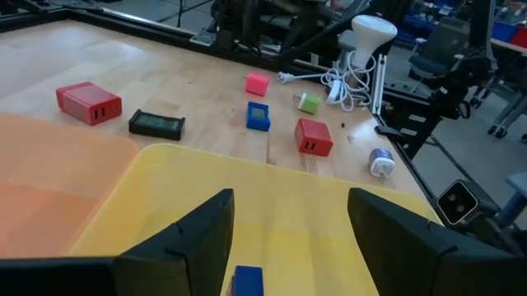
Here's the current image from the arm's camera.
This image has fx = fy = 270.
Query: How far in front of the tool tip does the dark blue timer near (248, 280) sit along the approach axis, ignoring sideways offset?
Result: 0.014 m
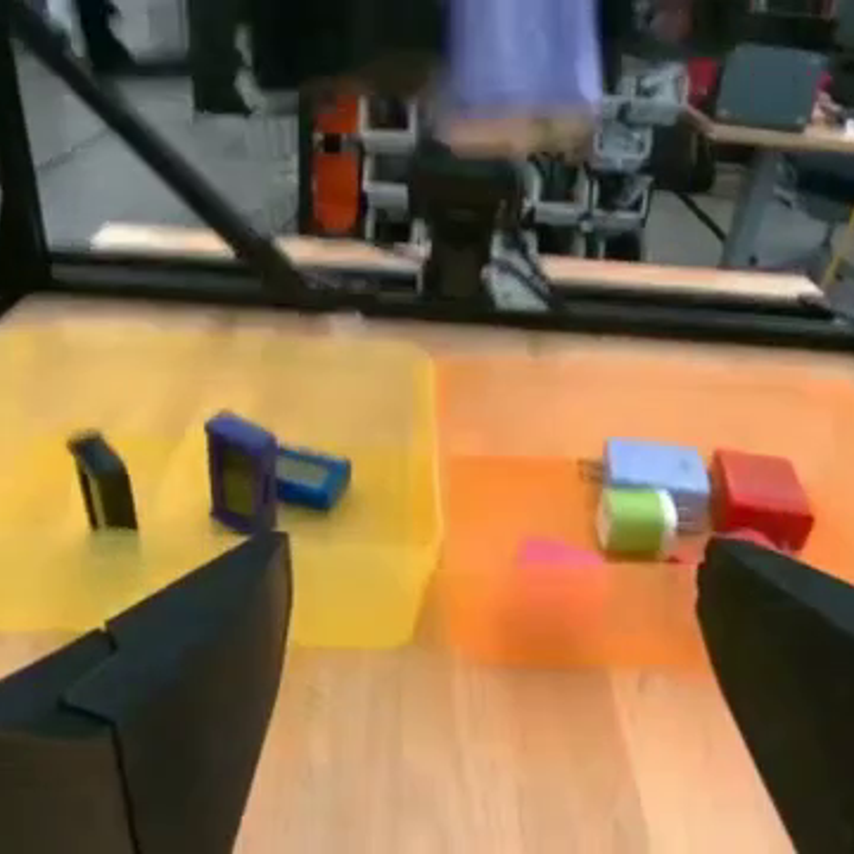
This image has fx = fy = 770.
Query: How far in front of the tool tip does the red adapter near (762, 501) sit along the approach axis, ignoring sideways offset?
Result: 0.278 m
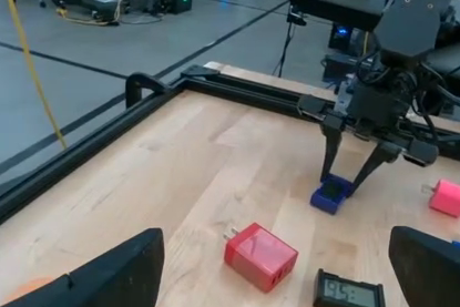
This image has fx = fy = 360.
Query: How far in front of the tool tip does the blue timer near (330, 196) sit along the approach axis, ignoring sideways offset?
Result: 0.307 m
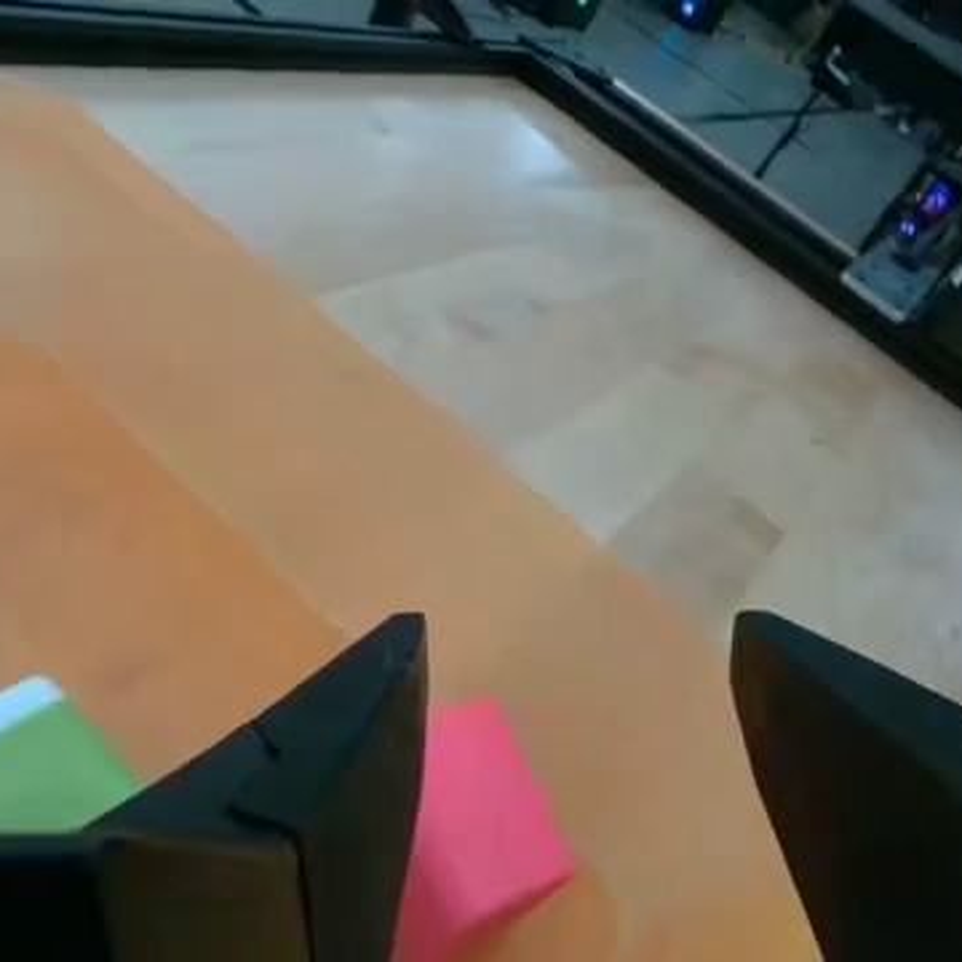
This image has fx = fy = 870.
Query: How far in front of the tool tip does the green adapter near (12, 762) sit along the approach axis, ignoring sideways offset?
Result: 0.016 m
